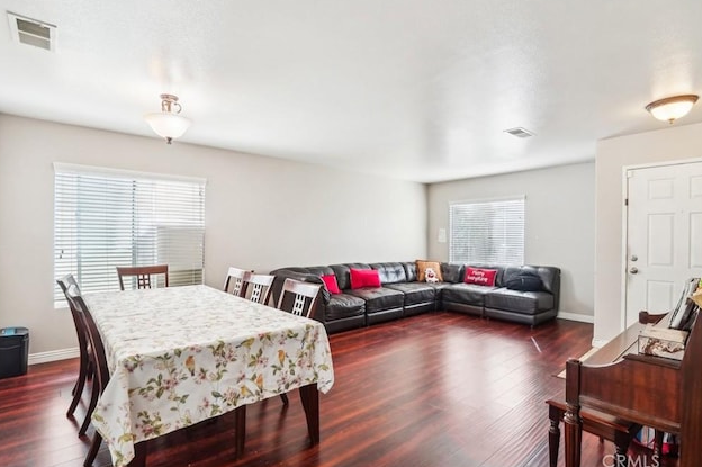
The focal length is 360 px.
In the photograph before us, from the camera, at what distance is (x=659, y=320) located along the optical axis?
92.7 inches

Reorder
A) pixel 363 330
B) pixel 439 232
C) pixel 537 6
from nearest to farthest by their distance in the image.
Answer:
1. pixel 537 6
2. pixel 363 330
3. pixel 439 232

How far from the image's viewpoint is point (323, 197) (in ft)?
19.2

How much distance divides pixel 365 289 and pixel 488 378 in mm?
2638

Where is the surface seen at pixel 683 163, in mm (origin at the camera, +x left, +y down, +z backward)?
(-3338, -702, -3585)

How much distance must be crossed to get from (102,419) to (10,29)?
213 centimetres

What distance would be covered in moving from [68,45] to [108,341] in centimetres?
177

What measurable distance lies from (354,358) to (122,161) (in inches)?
132

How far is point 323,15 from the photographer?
1.81m

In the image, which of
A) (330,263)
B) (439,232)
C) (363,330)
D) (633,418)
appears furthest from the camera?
(439,232)

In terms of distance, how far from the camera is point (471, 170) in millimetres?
6029

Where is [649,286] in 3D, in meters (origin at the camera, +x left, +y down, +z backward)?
(-3.18, 0.56, -3.81)

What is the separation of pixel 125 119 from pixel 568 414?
4179mm

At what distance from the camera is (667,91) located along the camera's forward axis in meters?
2.74

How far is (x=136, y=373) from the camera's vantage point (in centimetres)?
151

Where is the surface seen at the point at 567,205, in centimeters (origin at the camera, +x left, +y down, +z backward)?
(-338, -44, -557)

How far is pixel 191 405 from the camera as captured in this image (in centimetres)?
166

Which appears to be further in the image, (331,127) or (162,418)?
(331,127)

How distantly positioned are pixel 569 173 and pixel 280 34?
5.20 meters

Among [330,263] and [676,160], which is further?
[330,263]

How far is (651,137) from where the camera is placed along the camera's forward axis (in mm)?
3788

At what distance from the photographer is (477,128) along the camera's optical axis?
12.2 ft

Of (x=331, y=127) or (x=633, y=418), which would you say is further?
(x=331, y=127)
